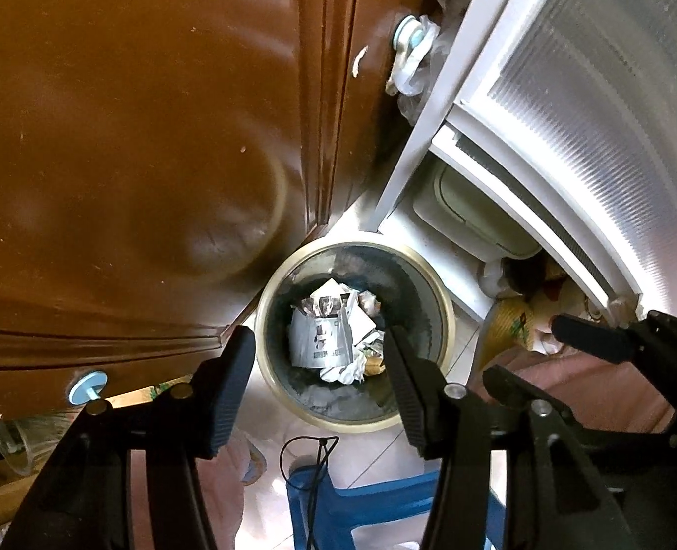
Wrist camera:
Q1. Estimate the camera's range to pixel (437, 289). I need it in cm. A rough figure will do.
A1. Pixel (437, 289) lies at roughly 37 centimeters from the camera.

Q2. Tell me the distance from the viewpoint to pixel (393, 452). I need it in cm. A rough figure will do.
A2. The z-distance from the camera to pixel (393, 452) is 58 centimeters.

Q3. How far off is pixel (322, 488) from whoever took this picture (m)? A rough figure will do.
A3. Pixel (322, 488) is at a depth of 0.47 meters.

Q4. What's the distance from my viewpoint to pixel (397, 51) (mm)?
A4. Looking through the camera, pixel (397, 51) is about 196 millimeters away.

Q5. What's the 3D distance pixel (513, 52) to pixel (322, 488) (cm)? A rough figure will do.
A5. Straight-line distance, pixel (513, 52) to pixel (322, 488): 65 centimeters.

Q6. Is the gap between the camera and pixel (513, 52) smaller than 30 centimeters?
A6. Yes

